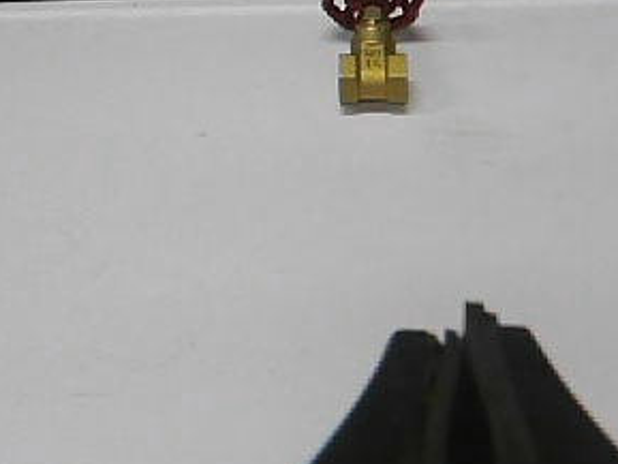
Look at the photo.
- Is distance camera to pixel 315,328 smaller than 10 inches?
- no
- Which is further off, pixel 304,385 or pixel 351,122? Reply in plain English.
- Pixel 351,122, it's more distant.
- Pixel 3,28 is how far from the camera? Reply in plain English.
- Maybe 22.9 inches.
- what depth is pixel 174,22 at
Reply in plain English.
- It's about 22.8 inches away.
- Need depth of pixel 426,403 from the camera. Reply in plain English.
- Its depth is about 4.1 inches.
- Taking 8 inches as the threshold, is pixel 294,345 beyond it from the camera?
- yes
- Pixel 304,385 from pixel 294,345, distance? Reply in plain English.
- I'd say 0.8 inches.
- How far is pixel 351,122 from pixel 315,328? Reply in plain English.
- It's about 5.0 inches.
